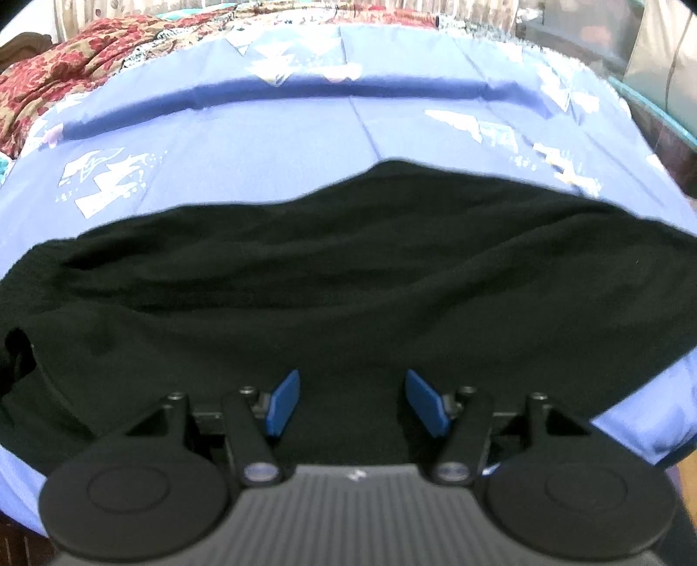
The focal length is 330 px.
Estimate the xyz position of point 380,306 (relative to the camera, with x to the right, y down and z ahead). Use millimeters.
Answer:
(13, 5, 177)

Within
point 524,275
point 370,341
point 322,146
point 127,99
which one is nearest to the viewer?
point 370,341

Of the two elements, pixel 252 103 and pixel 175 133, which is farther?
pixel 252 103

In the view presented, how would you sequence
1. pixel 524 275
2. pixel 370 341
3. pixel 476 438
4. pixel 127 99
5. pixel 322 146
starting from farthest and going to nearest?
pixel 127 99
pixel 322 146
pixel 524 275
pixel 370 341
pixel 476 438

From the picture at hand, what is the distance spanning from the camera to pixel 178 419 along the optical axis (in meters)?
0.076

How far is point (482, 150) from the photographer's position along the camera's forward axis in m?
0.367

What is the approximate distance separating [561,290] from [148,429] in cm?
24.1

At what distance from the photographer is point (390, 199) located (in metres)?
0.235

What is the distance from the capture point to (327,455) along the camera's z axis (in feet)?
0.421

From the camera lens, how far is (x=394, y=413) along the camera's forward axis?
14.4 centimetres

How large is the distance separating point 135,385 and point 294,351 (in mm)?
85

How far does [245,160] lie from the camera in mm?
319

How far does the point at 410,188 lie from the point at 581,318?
0.525 feet

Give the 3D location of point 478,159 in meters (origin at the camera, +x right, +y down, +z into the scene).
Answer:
(0.147, -0.167, 0.348)

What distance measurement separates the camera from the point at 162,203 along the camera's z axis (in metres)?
0.261

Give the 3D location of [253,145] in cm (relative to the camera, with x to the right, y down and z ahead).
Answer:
(-12.3, -18.2, 34.4)

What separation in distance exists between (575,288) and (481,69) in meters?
0.540

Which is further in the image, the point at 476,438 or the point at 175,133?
the point at 175,133

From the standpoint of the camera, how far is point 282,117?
40.2cm

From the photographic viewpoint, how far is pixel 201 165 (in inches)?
12.23

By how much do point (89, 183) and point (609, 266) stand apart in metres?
0.568

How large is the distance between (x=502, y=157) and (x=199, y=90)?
48.5cm

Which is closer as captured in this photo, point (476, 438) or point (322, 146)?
point (476, 438)
